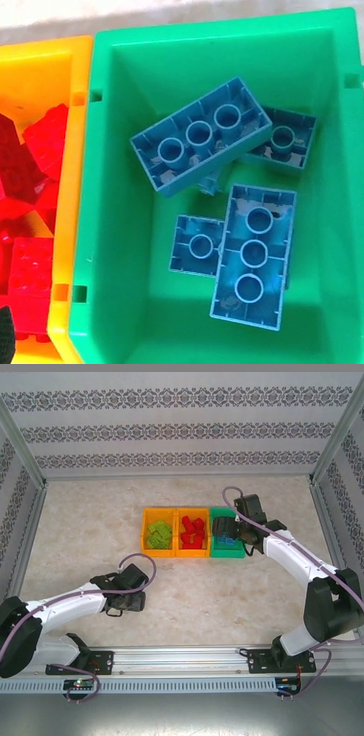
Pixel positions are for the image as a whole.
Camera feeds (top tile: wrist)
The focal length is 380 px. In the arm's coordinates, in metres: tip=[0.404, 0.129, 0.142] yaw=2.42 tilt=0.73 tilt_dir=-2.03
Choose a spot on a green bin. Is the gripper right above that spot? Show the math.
Green bin: at (111, 193)
Going straight down, the gripper lands at: (231, 309)
Offset right in the image ≈ -0.051 m
Offset up in the image ≈ 0.052 m
Image right, in the arm's axes = (cos(yaw), sin(yaw)) = (cos(2.42), sin(2.42)) = (-0.751, 0.661)
Image up, in the arm's axes = (-sin(yaw), cos(yaw)) = (-0.661, -0.751)
Move = offset right · image right + offset up · image up = -0.051 · (-0.751, 0.661) + 0.052 · (-0.661, -0.751) = (0.004, -0.073) m
Target = tip + move = (0.404, 0.129) + (0.004, -0.073) = (0.408, 0.056) m
Length of the move = √(0.004² + (-0.073)²) = 0.073 m
Lined up (within 0.02 m)? 0.073 ≥ 0.02, so no
